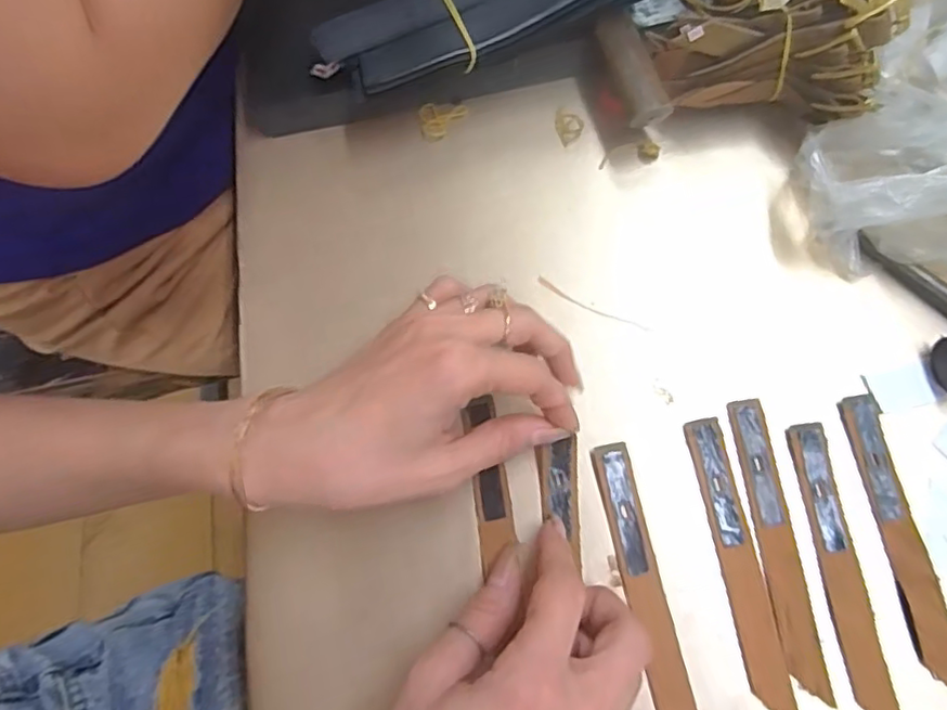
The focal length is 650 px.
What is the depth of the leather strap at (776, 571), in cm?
29.5
